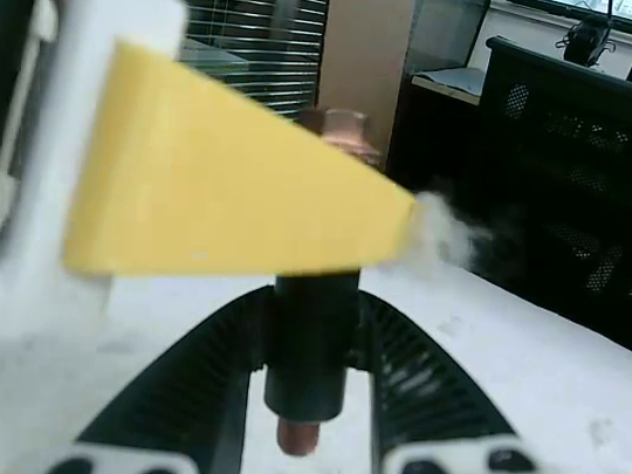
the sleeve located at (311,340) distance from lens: 11.8 centimeters.
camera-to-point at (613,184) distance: 48.4 centimeters.
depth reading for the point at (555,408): 32.7 centimeters.
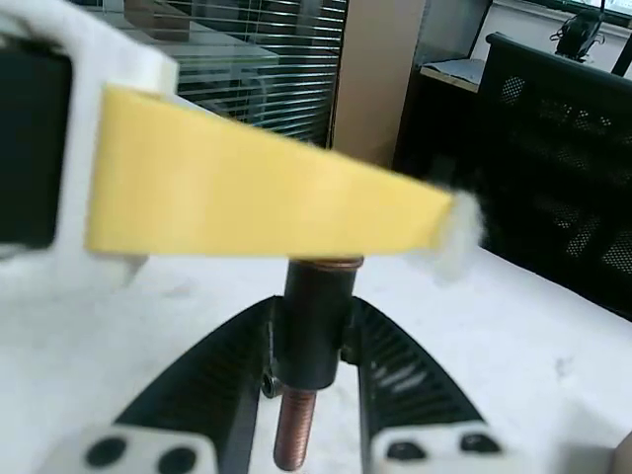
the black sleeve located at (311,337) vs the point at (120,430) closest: The point at (120,430).
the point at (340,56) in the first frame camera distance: 110.1 centimeters.
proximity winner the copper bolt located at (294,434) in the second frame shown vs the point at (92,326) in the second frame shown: The copper bolt located at (294,434) in the second frame shown.
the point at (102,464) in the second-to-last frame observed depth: 7.4 centimeters.
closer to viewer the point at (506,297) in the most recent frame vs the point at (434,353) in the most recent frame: The point at (434,353) in the most recent frame.
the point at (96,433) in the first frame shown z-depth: 8.2 centimeters.
